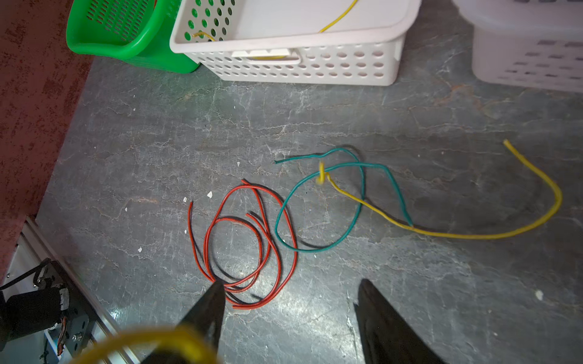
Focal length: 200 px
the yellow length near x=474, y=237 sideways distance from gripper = Right: 15 cm
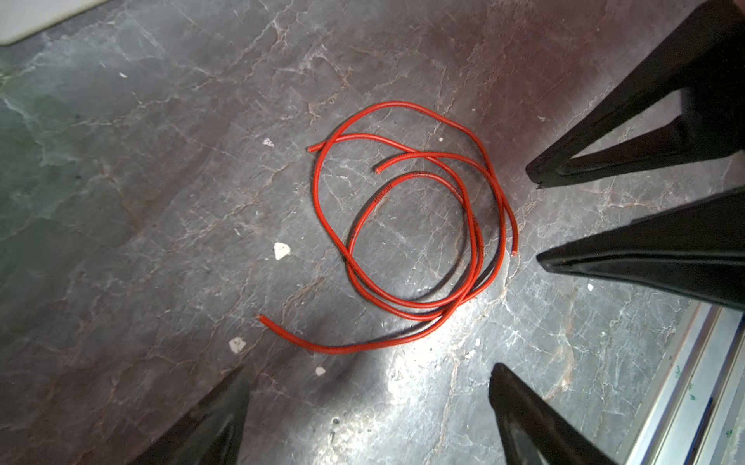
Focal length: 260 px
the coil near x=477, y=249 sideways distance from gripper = Right: 7 cm
